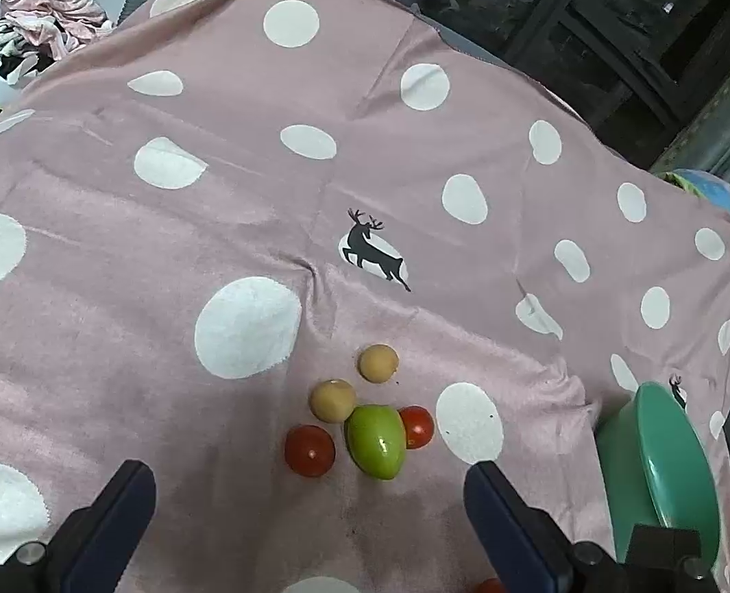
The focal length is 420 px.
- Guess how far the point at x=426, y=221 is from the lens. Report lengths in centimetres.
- around 45.5cm
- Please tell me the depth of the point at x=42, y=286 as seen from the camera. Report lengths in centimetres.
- around 20.0cm
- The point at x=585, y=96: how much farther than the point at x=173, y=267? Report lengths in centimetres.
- around 102.3cm
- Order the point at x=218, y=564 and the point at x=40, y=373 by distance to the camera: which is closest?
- the point at x=218, y=564
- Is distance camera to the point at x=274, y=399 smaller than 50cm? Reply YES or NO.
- YES
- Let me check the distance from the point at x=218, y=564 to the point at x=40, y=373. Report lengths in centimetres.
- around 13.7cm
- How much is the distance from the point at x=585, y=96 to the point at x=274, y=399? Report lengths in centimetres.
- around 160.0cm
